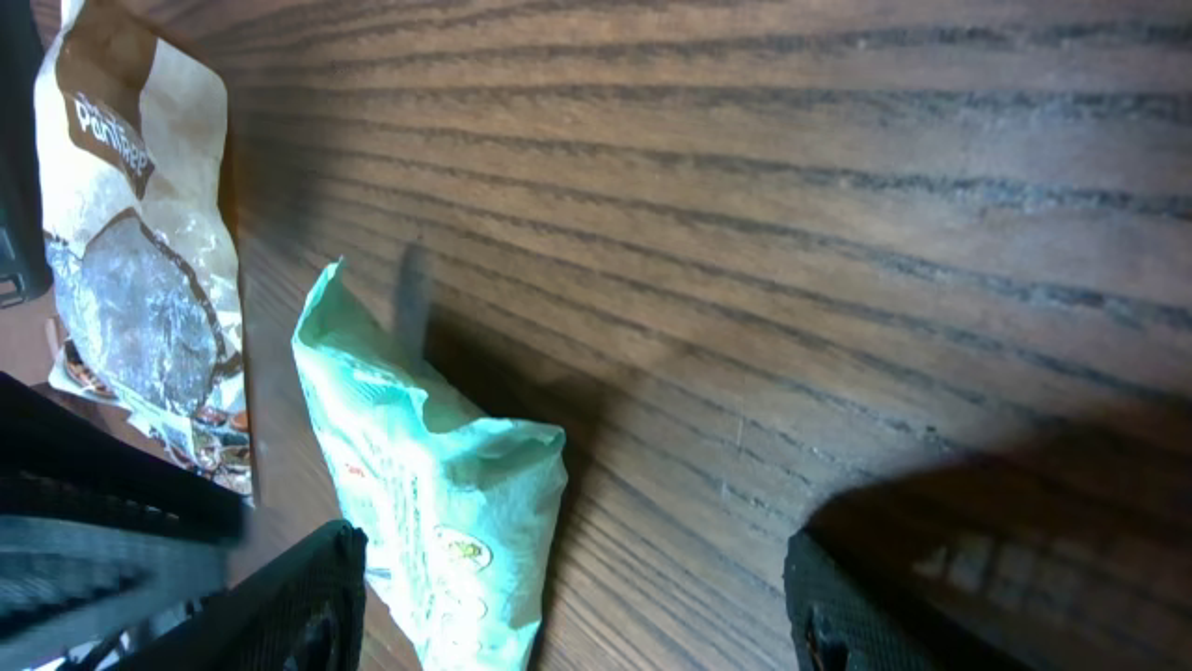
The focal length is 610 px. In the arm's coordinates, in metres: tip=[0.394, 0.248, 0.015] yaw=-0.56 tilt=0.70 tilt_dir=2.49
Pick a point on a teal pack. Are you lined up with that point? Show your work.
Teal pack: pixel (449, 476)
Spot straight below the gripper: (673, 485)
Offset right in the image ≈ -0.030 m
Offset up in the image ≈ 0.003 m
Image right, in the arm's axes = (cos(yaw), sin(yaw)) = (cos(-0.56), sin(-0.56)) = (0.847, -0.531)
Image up, in the arm's axes = (-sin(yaw), cos(yaw)) = (0.531, 0.847)
Move = offset right × image right + offset up × image up = -0.030 × (0.847, -0.531) + 0.003 × (0.531, 0.847) = (-0.024, 0.018) m
New position = tip + move = (0.394, 0.248) + (-0.024, 0.018) = (0.370, 0.266) m
Distance to move = √((-0.024)² + 0.018²) = 0.030 m
Lined up (within 0.02 m)? 0.030 ≥ 0.02, so no
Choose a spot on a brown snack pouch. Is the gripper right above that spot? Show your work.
Brown snack pouch: pixel (131, 101)
Spot straight below the gripper: (673, 485)
Offset right in the image ≈ -0.236 m
Offset up in the image ≈ 0.066 m
Image right, in the arm's axes = (cos(yaw), sin(yaw)) = (cos(-0.56), sin(-0.56)) = (0.847, -0.531)
Image up, in the arm's axes = (-sin(yaw), cos(yaw)) = (0.531, 0.847)
Move = offset right × image right + offset up × image up = -0.236 × (0.847, -0.531) + 0.066 × (0.531, 0.847) = (-0.165, 0.181) m
New position = tip + move = (0.394, 0.248) + (-0.165, 0.181) = (0.229, 0.429) m
Distance to move = √((-0.165)² + 0.181²) = 0.245 m
Lined up (within 0.02 m)? 0.245 ≥ 0.02, so no
